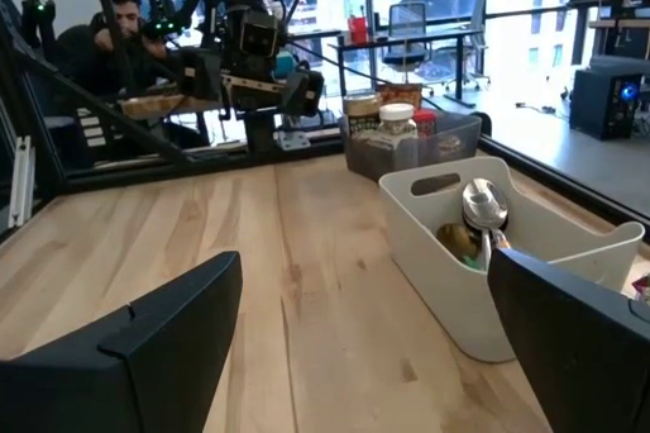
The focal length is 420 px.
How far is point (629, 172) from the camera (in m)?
2.586
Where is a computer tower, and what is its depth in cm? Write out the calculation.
Position in the image: (607, 89)
Edge pixels: (597, 137), (610, 70)
Apparent span = sqrt((610 - 597)^2 + (137 - 70)^2) = 68 px
True span ≈ 49.8 cm
Distance = focal length * true span / apparent span = 420 * 49.8 / 68 = 307.6 cm
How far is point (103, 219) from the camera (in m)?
0.591
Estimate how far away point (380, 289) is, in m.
0.381
